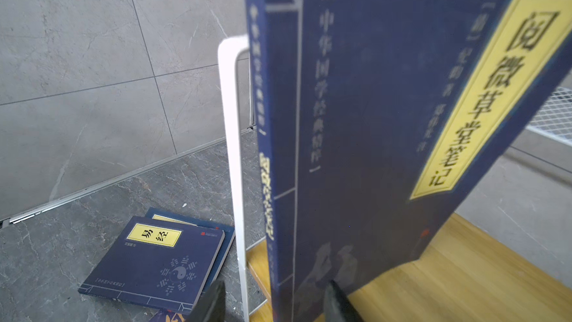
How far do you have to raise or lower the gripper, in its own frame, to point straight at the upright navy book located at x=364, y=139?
Shift 2.4 inches up.
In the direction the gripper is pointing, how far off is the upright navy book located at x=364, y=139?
0.5 inches.
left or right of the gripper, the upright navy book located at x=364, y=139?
Hmm, right.
